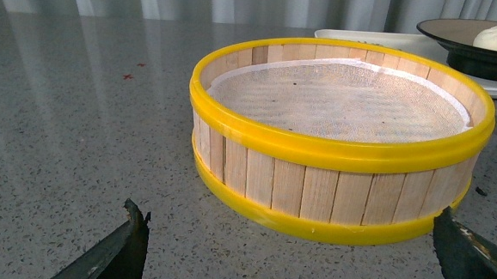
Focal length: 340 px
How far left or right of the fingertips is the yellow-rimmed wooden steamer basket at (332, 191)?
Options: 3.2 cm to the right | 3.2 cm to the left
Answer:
3.2 cm to the right
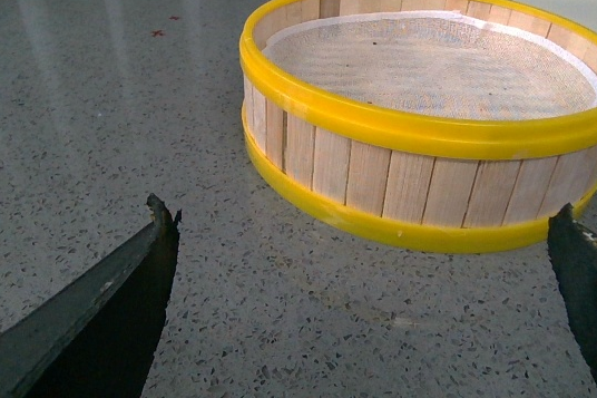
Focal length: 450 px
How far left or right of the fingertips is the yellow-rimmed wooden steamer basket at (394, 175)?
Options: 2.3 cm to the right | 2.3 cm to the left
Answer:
2.3 cm to the right
